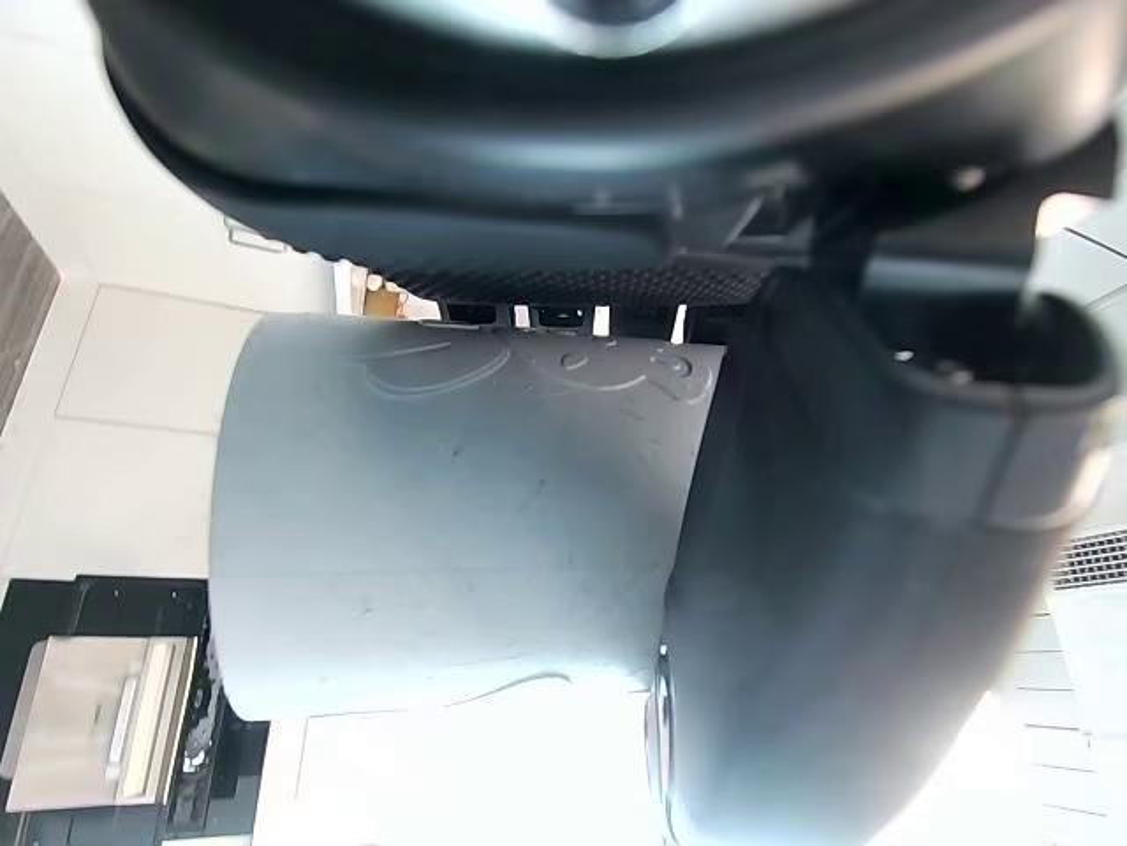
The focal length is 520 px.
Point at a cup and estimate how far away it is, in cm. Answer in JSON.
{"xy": [441, 512], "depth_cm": 7.4}
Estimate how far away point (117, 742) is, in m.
0.946
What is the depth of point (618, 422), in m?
0.081
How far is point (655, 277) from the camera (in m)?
0.070
